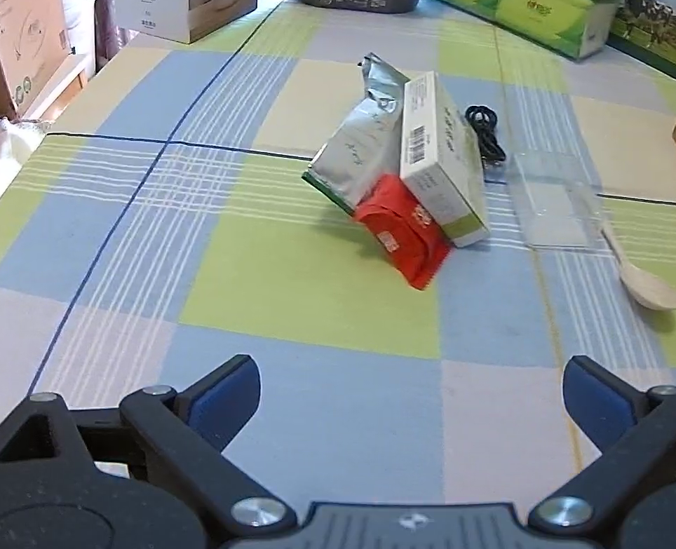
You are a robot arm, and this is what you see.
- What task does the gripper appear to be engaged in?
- The open gripper appears to be approaching a group of items on a table, possibly to pick one up.
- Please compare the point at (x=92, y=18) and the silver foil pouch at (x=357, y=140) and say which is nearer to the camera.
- the silver foil pouch at (x=357, y=140)
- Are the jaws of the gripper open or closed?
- The jaws of the gripper are open.
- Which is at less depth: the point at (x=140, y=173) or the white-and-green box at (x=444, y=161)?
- the white-and-green box at (x=444, y=161)
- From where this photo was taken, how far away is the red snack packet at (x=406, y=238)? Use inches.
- 12.3 inches
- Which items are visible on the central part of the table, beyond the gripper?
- A foil pouch, a red packet, a white and green box, a black cable, a clear plastic container and a spoon.
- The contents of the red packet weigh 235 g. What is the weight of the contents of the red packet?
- The contents of the red packet weigh 235 g.
